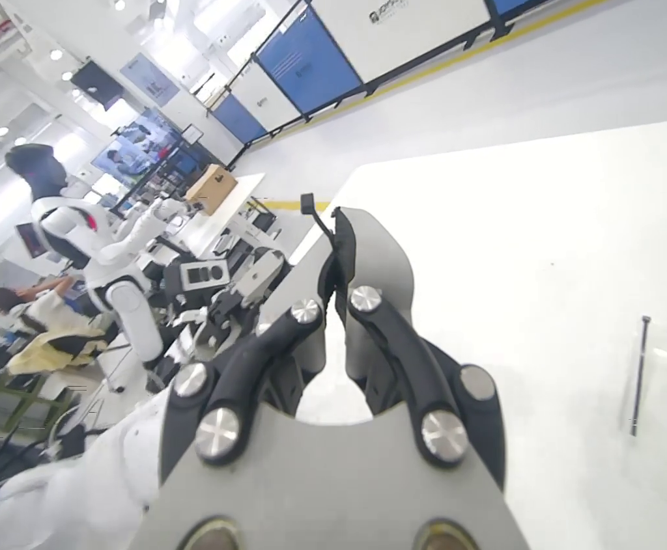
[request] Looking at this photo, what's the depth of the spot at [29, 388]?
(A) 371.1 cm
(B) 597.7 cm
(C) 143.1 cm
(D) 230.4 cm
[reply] (A)
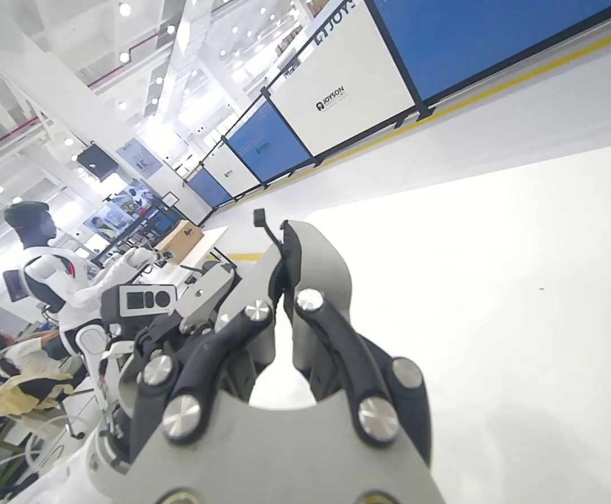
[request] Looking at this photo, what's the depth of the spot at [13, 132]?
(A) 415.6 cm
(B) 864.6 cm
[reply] (A)
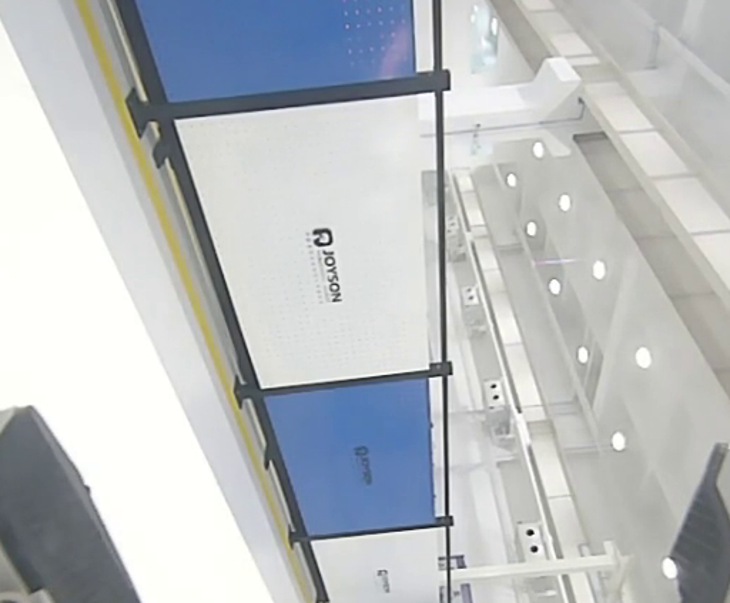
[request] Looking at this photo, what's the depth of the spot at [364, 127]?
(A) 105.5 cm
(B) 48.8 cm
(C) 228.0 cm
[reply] (C)
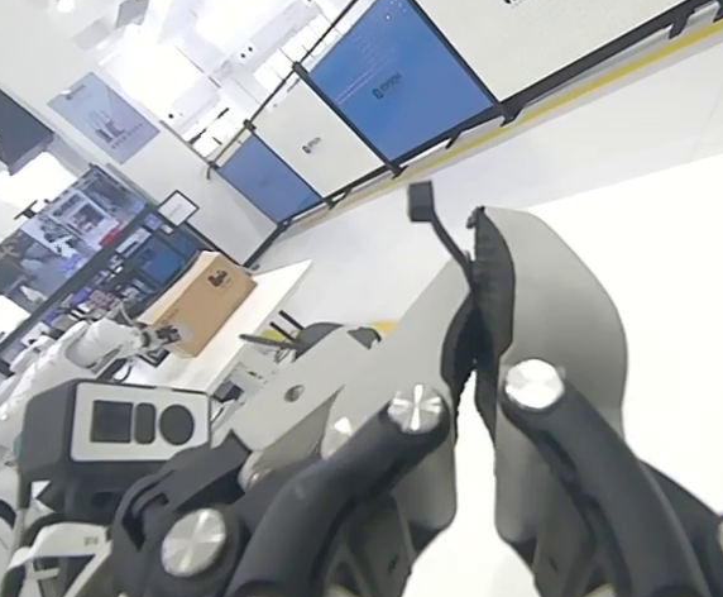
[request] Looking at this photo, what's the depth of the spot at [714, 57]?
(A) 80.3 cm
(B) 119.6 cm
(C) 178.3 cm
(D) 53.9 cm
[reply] (C)
